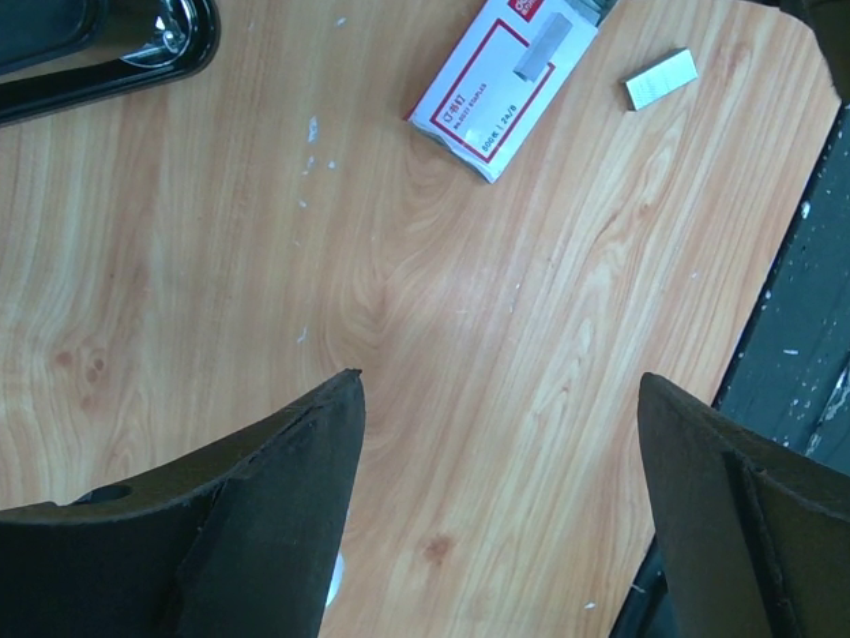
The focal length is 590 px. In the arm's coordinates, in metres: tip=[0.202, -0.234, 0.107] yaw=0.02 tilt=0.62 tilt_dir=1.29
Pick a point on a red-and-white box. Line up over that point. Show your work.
Red-and-white box: at (529, 37)
Spot straight below the gripper: (450, 286)
Offset right in the image ≈ 0.027 m
Offset up in the image ≈ 0.093 m
Image right, in the arm's axes = (cos(yaw), sin(yaw)) = (cos(0.02), sin(0.02)) = (1.000, 0.020)
Image up, in the arm's axes = (-sin(yaw), cos(yaw)) = (-0.020, 1.000)
Move = offset right × image right + offset up × image up = 0.027 × (1.000, 0.020) + 0.093 × (-0.020, 1.000) = (0.025, 0.094) m
Goal = tip + move = (0.202, -0.234) + (0.025, 0.094) = (0.227, -0.140) m
Length of the move = √(0.025² + 0.094²) = 0.097 m
Lined up already (within 0.02 m)? 0.097 ≥ 0.02, so no
